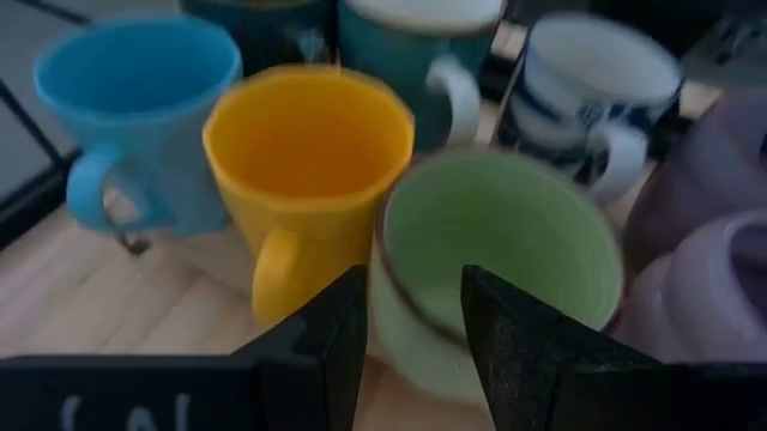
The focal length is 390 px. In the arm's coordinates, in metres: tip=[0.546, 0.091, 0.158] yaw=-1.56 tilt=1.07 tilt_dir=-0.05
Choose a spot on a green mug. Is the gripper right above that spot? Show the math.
Green mug: at (483, 208)
Where the gripper would land: (411, 320)
Offset right in the picture ≈ 0.036 m
Offset up in the picture ≈ 0.059 m
Picture right, in the arm's axes = (cos(yaw), sin(yaw)) = (cos(-1.56), sin(-1.56)) = (0.011, -1.000)
Picture up, in the arm's axes = (-sin(yaw), cos(yaw)) = (1.000, 0.011)
Move = offset right × picture right + offset up × picture up = 0.036 × (0.011, -1.000) + 0.059 × (1.000, 0.011) = (0.059, -0.035) m
New position = tip + move = (0.546, 0.091) + (0.059, -0.035) = (0.605, 0.056) m
Length of the move = √(0.059² + (-0.035)²) = 0.069 m
Lined up (within 0.02 m)? 0.069 ≥ 0.02, so no
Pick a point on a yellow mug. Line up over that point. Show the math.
Yellow mug: at (309, 131)
Where the gripper would land: (411, 320)
Offset right in the picture ≈ -0.048 m
Offset up in the picture ≈ 0.117 m
Picture right, in the arm's axes = (cos(yaw), sin(yaw)) = (cos(-1.56), sin(-1.56)) = (0.011, -1.000)
Picture up, in the arm's axes = (-sin(yaw), cos(yaw)) = (1.000, 0.011)
Move = offset right × picture right + offset up × picture up = -0.048 × (0.011, -1.000) + 0.117 × (1.000, 0.011) = (0.116, 0.049) m
New position = tip + move = (0.546, 0.091) + (0.116, 0.049) = (0.662, 0.140) m
Length of the move = √(0.116² + 0.049²) = 0.126 m
Lined up before moving (within 0.02 m)? 0.126 ≥ 0.02, so no
